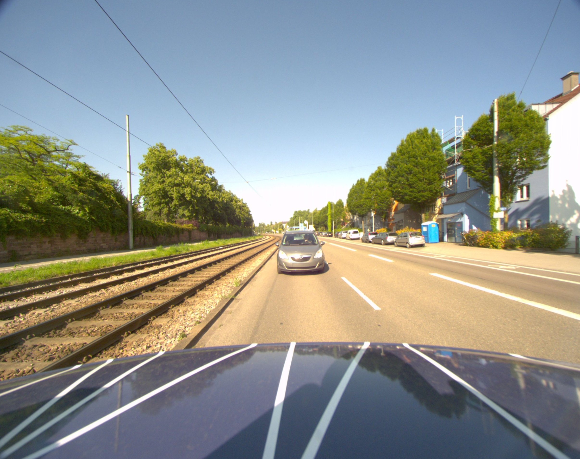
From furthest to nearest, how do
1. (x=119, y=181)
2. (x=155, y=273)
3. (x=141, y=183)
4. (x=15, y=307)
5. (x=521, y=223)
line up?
(x=141, y=183)
(x=119, y=181)
(x=521, y=223)
(x=155, y=273)
(x=15, y=307)

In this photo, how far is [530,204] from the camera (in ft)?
54.3

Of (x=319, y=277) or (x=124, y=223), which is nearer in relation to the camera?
(x=319, y=277)

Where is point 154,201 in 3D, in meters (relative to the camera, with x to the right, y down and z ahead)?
(-20.44, -4.20, 33.49)

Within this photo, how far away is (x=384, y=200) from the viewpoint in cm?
3572

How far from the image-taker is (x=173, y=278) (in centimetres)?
881

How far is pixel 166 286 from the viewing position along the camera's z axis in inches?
281

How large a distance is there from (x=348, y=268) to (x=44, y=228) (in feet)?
55.1

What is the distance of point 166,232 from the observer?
2558cm

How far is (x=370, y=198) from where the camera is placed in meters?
37.4

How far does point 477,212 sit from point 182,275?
24.2m

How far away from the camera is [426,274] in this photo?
25.3 feet

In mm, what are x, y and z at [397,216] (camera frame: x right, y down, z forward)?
(16345, -1983, 32874)

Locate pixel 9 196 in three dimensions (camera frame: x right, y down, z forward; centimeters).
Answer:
(-1439, -166, 1149)

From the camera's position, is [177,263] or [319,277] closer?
[319,277]

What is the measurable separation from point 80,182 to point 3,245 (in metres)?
6.52

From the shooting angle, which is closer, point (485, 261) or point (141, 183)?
point (485, 261)

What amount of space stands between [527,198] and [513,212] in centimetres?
143

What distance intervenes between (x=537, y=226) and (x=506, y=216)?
214cm

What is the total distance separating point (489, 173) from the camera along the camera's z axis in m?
16.0

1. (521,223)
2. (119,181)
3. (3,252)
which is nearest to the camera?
(3,252)

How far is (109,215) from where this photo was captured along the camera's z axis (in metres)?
17.3

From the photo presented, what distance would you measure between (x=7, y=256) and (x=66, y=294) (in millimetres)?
8494
